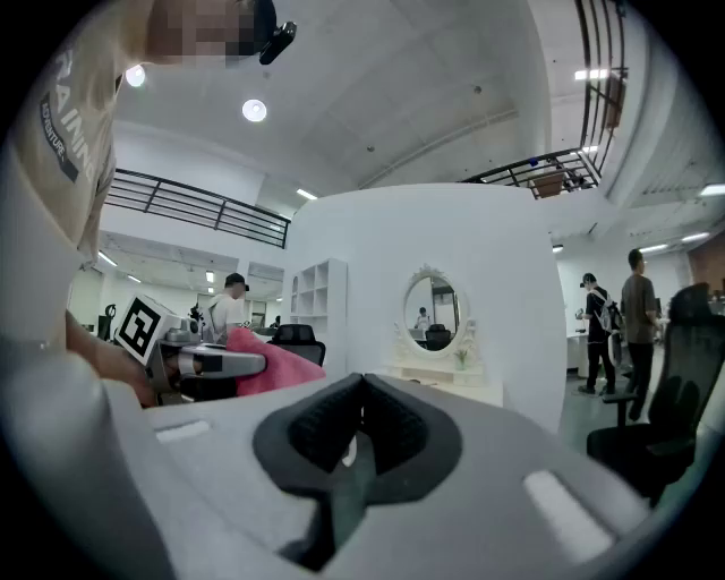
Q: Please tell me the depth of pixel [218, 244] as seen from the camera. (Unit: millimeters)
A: The camera is 2579 millimeters from pixel [218, 244].
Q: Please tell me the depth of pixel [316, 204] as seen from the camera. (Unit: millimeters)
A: The camera is 2983 millimeters from pixel [316, 204].
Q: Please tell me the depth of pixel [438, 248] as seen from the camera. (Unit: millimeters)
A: The camera is 1334 millimeters from pixel [438, 248].
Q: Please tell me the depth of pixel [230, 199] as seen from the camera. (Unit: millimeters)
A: The camera is 2808 millimeters from pixel [230, 199].
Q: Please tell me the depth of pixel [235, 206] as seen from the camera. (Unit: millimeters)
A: The camera is 2942 millimeters from pixel [235, 206].
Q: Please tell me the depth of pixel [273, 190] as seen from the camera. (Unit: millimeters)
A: The camera is 4342 millimeters from pixel [273, 190].
